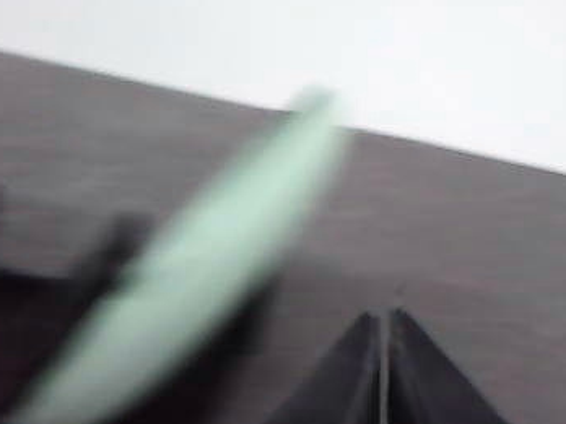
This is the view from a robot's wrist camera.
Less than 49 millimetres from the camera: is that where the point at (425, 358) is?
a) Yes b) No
b)
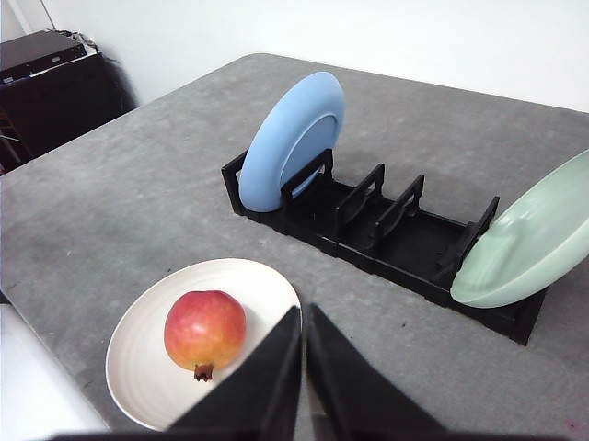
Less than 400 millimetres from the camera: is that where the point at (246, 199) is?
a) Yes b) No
b)
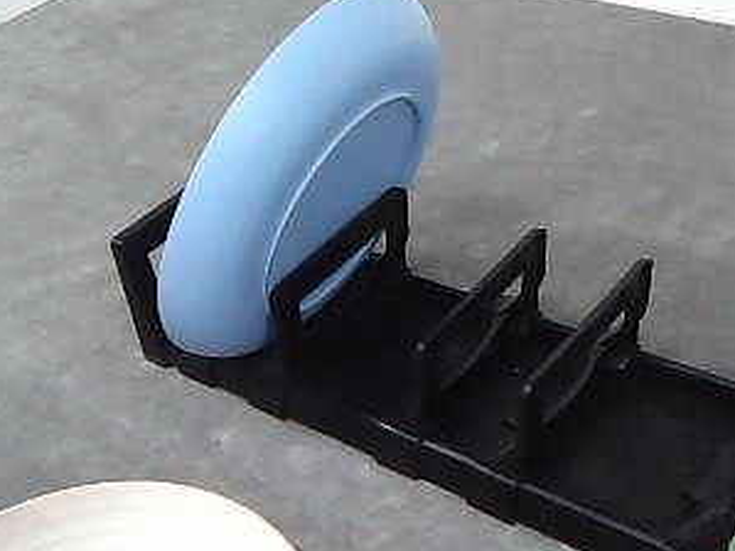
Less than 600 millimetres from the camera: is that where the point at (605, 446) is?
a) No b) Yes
b)
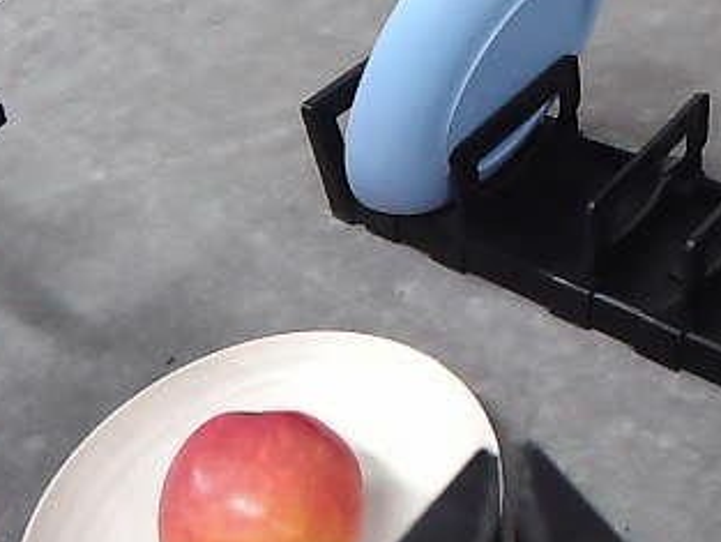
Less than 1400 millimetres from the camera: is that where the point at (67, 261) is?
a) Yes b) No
a)
